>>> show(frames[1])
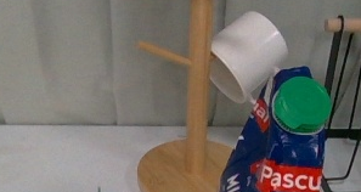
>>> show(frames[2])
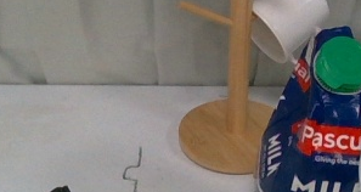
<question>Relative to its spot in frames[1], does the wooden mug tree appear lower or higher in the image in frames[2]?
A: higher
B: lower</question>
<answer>A: higher</answer>
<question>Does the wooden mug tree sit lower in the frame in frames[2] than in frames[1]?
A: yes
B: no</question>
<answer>B: no</answer>
